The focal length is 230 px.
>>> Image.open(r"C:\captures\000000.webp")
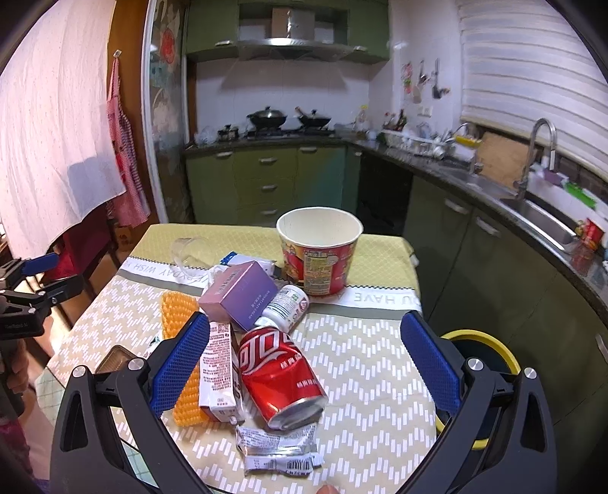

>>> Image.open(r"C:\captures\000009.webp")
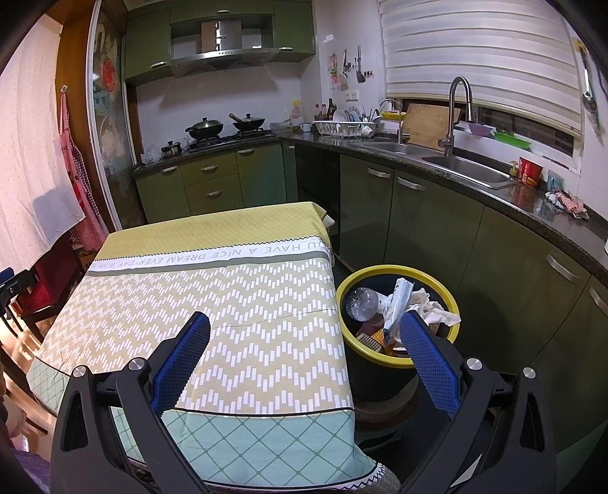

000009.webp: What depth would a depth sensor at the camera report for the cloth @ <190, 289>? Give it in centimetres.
37.0
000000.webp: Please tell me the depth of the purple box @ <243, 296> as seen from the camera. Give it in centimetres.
27.3
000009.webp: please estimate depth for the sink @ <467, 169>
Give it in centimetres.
72.5
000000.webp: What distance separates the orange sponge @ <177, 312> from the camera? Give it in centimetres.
20.9
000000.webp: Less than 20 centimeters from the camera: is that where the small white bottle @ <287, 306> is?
No
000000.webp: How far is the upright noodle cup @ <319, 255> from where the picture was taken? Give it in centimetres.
31.8
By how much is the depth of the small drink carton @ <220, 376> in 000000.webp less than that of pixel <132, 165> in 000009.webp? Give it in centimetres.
126.5
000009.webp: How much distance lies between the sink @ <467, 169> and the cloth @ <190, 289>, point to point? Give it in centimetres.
101.2
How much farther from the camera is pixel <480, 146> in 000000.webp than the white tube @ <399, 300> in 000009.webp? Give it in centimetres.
63.8
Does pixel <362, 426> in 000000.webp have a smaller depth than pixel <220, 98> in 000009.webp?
Yes
